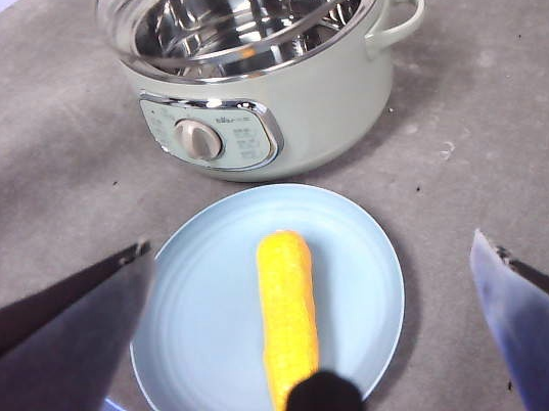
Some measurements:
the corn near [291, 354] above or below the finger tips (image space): below
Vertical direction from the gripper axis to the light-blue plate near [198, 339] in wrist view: down
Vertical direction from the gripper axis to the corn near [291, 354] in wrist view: down
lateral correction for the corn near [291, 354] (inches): left 0.6
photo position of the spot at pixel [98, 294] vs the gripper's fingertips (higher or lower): lower
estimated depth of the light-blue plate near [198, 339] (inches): 13.5
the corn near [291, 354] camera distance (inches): 11.7
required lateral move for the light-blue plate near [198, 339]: left
